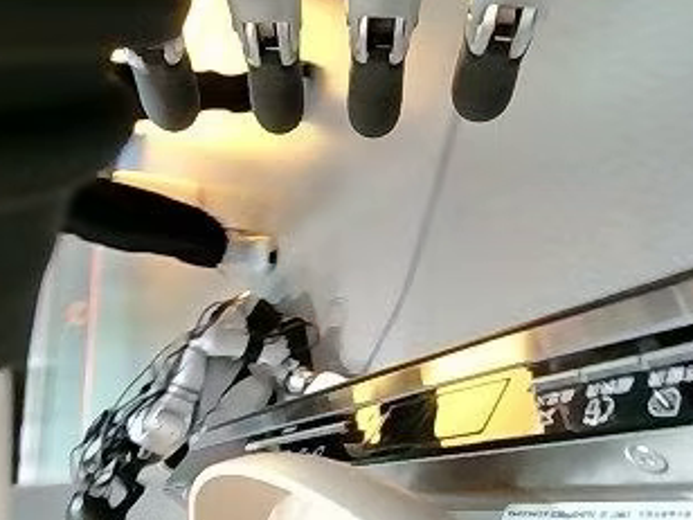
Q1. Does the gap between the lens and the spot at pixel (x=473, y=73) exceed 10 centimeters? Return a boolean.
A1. true

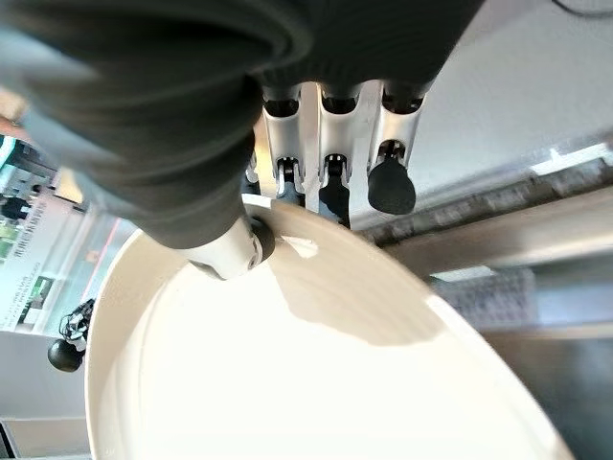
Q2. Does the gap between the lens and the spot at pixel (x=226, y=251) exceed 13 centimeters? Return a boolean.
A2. false

